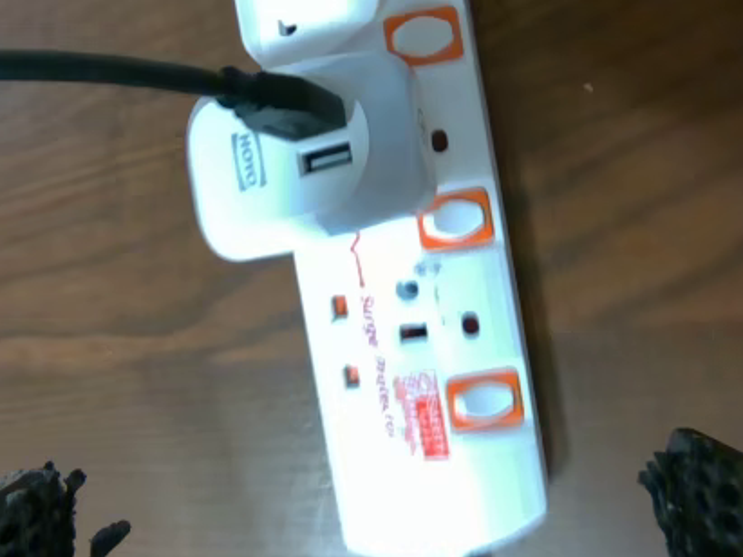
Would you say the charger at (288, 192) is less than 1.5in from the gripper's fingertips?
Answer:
No.
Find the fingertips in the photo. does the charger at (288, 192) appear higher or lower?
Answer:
Higher.
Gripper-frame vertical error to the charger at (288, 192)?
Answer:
1.2in up.
